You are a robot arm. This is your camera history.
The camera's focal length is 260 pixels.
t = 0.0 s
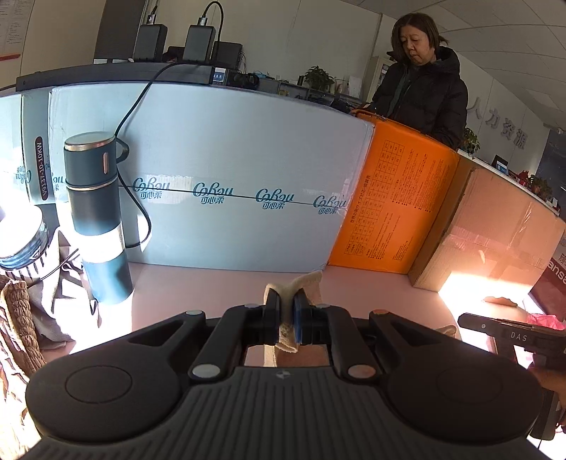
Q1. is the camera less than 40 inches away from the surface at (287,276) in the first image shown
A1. Yes.

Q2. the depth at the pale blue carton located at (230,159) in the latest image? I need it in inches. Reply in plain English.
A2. It's about 13.3 inches away.

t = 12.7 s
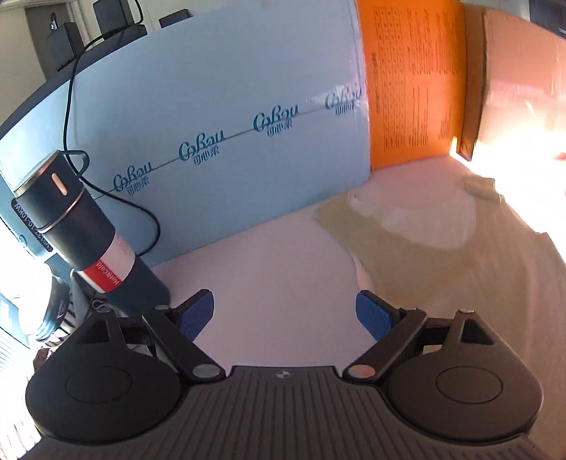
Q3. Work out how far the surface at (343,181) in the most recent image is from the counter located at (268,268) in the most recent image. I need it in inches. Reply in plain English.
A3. I'd say 6.7 inches.

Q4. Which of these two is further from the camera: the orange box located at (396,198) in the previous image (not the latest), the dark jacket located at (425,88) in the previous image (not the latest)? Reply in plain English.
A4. The dark jacket sits farther back.

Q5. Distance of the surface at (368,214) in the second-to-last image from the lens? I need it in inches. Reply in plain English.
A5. Somewhere near 18.4 inches.

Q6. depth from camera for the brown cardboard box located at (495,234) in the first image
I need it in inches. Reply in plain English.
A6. That's 16.4 inches.

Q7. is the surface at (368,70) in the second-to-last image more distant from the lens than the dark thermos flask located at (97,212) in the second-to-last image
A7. Yes.

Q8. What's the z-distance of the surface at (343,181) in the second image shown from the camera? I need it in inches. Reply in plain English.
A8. Roughly 15.0 inches from the viewpoint.

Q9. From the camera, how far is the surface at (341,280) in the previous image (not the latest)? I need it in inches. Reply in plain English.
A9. Depth: 19.3 inches.

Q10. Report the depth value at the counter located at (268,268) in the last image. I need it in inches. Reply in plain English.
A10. Close to 12.8 inches.

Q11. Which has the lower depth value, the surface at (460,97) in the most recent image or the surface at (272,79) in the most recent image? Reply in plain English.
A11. Pretty sure it's the surface at (272,79) in the most recent image.

